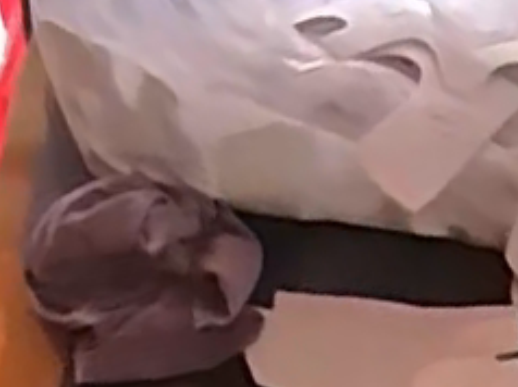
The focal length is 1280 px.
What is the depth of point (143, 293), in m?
0.492
